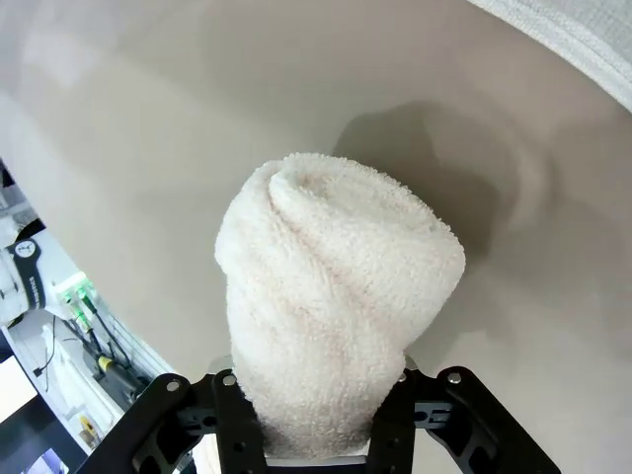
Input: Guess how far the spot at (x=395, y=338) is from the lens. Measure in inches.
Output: approx. 3.7 in
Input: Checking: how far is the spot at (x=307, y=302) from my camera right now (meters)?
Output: approx. 0.087 m
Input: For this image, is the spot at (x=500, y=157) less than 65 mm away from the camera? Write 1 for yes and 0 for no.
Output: 0
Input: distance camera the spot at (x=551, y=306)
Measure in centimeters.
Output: approx. 12.7 cm
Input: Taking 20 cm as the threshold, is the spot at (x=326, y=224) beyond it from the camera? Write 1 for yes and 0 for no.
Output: 0
